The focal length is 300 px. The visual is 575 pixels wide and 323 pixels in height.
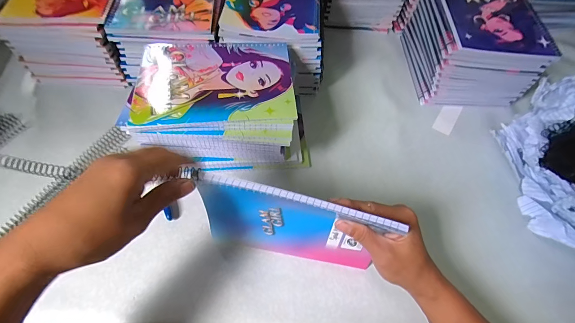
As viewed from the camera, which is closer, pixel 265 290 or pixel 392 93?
pixel 265 290

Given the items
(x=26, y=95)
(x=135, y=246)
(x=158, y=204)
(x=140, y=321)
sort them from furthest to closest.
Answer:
(x=26, y=95), (x=135, y=246), (x=140, y=321), (x=158, y=204)

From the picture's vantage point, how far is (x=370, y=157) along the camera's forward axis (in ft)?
1.566

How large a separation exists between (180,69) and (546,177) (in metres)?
0.504

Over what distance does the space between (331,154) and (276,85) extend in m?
0.144

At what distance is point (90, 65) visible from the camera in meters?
0.488

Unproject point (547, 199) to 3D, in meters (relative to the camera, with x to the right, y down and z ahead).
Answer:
(0.339, 0.050, 0.396)

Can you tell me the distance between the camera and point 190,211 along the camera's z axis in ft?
1.349

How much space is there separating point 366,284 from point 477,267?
147 millimetres

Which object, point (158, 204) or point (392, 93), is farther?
point (392, 93)

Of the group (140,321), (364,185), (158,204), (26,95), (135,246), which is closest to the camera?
(158,204)

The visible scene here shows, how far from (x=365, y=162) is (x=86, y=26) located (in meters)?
0.455

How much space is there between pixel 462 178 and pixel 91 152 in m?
0.551

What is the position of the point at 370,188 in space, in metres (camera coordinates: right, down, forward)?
(0.122, 0.040, 0.449)

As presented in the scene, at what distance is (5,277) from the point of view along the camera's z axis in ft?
0.592

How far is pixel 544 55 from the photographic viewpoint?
439 mm

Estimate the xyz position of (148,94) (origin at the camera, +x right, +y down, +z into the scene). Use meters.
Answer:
(-0.171, -0.082, 0.375)

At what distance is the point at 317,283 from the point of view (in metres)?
0.368

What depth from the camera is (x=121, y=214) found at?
0.216 meters

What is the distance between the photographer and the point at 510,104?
0.534 meters

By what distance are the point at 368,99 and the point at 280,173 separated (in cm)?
22.4

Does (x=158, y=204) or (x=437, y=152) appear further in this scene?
(x=437, y=152)

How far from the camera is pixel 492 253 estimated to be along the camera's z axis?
15.62 inches
